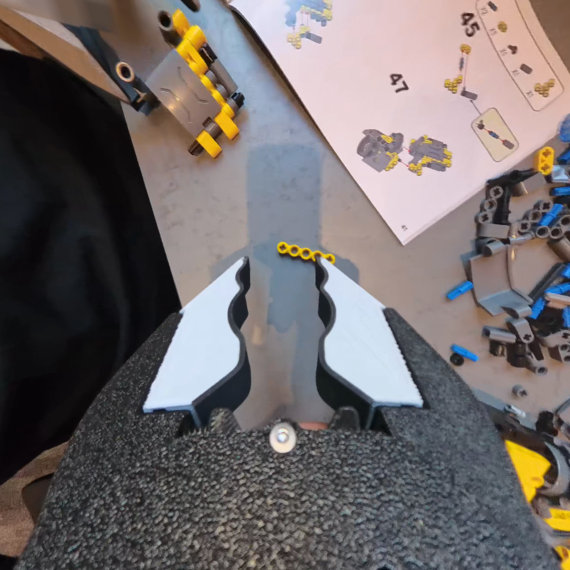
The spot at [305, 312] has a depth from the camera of 0.170 m.
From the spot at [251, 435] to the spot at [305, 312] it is 0.121 m.
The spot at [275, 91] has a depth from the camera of 0.151 m.
